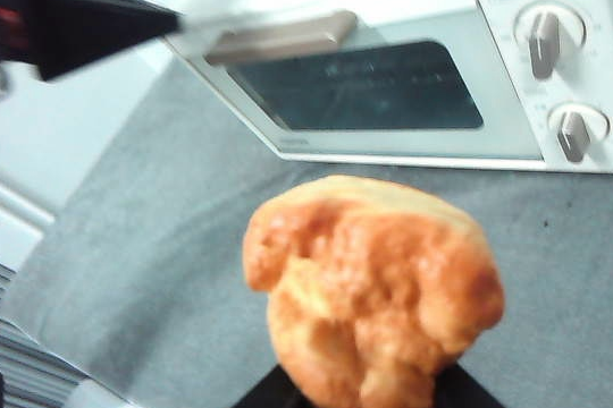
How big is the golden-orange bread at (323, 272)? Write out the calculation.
True size ≈ 4.4 cm
Edge pixels: (249, 224), (456, 359)
Size in pixels = √((456 − 249)² + (359 − 224)²) = 247 px
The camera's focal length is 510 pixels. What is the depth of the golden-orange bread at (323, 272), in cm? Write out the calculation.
Distance = focal length × true size ÷ size in pixels = 510 × 4.4 ÷ 247 = 9.1 cm
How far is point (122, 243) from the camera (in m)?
0.690
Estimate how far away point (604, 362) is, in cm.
31.7
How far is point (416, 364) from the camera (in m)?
0.086
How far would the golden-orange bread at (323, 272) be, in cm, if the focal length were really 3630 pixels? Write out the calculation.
Distance = focal length × true size ÷ size in pixels = 3630 × 4.4 ÷ 247 = 64.7 cm
